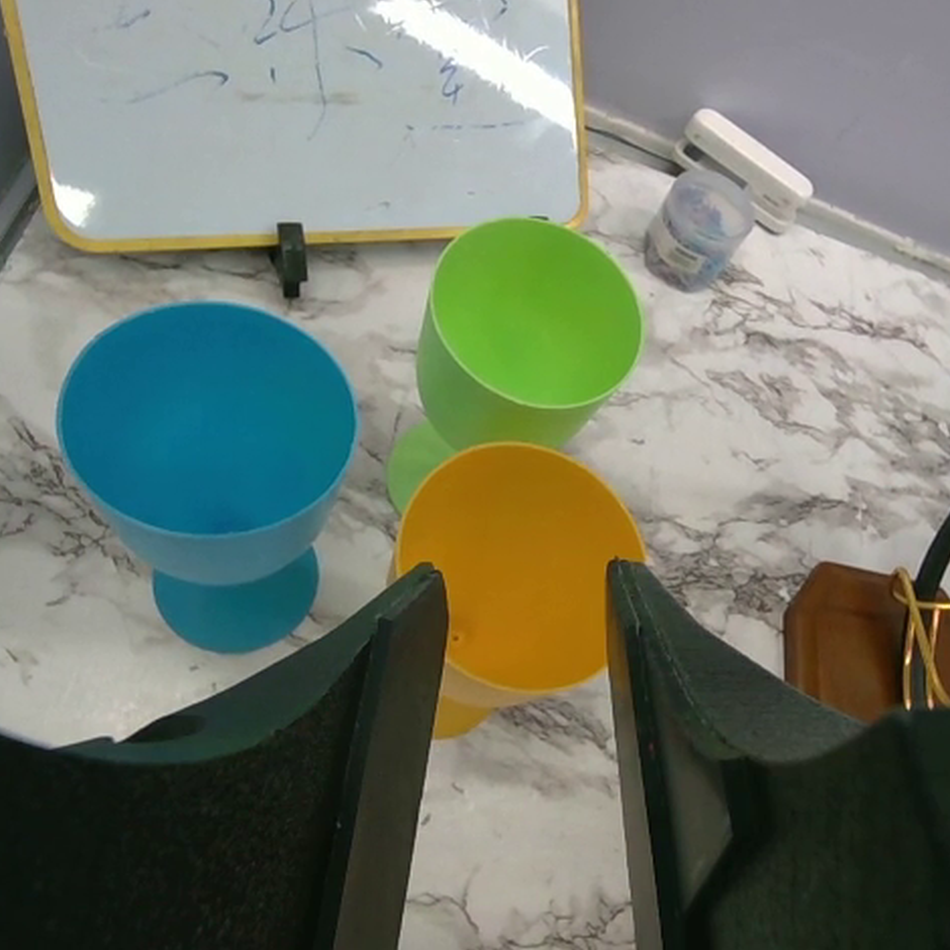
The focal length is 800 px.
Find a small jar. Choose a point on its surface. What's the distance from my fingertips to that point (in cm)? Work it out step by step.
Where the fingertips would meet: pixel (524, 578), depth ≈ 14.9 cm
Small jar: pixel (702, 225), depth ≈ 50.4 cm
Ahead = object depth - fingertip depth = 50.4 - 14.9 = 35.5 cm
Right of the fingertips ≈ 9.6 cm
Down from the fingertips ≈ -18.0 cm
Distance = √(ahead² + right² + down²) = √(35.5² + 9.6² + (-18.0)²) = 40.9 cm
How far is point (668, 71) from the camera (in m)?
0.562
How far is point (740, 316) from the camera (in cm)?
55.3
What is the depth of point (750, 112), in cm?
58.0
